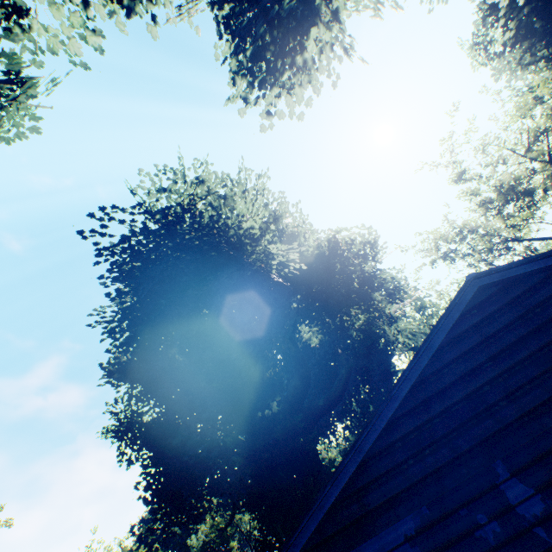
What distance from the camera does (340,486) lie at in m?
4.29

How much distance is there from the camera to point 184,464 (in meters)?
18.5

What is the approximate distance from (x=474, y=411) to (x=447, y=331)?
1.30 m

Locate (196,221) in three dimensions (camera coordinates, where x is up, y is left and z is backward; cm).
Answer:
(268, 391, -1352)

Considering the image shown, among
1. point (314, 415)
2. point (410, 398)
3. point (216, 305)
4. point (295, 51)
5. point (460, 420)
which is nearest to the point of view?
point (460, 420)

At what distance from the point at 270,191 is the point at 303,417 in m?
15.2

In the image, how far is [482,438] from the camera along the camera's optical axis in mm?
4254

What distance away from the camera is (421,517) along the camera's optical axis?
13.5 ft

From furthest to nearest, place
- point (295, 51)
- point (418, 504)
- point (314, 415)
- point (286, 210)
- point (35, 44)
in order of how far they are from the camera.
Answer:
point (314, 415), point (286, 210), point (35, 44), point (295, 51), point (418, 504)

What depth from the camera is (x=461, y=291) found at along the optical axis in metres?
4.91

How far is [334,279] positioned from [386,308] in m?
5.86

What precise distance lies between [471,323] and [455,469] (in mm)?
2422

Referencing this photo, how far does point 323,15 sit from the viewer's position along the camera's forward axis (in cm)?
743

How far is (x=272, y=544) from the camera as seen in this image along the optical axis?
13336 millimetres

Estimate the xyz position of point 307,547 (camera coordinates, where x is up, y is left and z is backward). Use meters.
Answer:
(-4.41, -0.51, -4.48)

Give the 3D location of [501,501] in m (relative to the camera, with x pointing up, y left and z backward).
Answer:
(-3.14, -3.14, -3.85)

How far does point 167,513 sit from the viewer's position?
19.8 m

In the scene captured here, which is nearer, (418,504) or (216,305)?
(418,504)

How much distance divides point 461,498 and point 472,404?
4.36ft

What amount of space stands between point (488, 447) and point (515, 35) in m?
36.3

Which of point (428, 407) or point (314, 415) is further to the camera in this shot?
point (314, 415)

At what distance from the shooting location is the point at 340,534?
14.4 feet

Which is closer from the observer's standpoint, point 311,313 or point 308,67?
point 308,67
